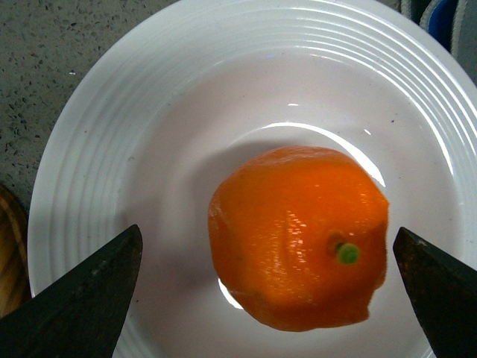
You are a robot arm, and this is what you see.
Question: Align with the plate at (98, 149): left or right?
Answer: left

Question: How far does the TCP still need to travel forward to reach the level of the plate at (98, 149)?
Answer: approximately 1 inch

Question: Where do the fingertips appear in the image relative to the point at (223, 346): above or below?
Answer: above

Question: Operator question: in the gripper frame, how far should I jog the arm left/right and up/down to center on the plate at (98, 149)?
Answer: left by 6.5 centimeters / up by 2.0 centimeters

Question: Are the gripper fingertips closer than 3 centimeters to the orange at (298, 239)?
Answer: yes

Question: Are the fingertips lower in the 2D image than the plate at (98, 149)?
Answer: yes

